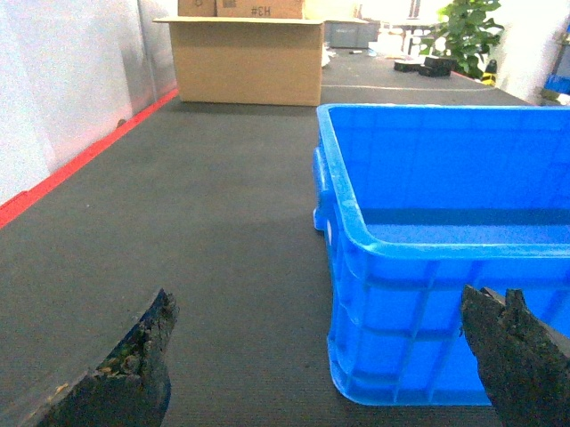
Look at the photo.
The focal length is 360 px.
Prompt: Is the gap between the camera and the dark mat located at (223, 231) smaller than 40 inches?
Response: yes

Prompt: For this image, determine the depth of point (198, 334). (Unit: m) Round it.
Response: It's 0.36 metres away.

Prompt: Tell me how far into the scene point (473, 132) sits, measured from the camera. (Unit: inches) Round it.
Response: 20 inches.

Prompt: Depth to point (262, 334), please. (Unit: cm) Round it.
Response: Estimated at 37 centimetres.

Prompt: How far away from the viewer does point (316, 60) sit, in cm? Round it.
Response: I'd say 107 centimetres.

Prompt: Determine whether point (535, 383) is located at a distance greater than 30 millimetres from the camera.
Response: yes

